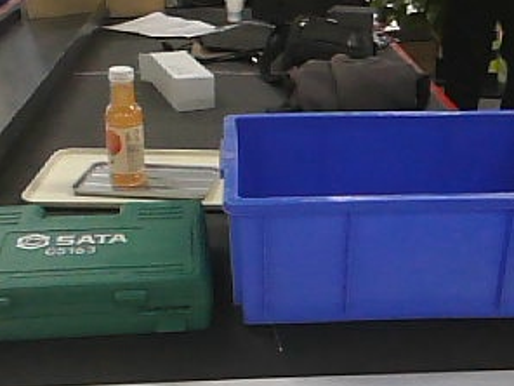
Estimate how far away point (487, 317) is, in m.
1.049
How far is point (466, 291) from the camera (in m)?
1.028
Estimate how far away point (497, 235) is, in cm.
99.7
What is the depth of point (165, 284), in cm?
101.5
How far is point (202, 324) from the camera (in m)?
1.033
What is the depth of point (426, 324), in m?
1.049
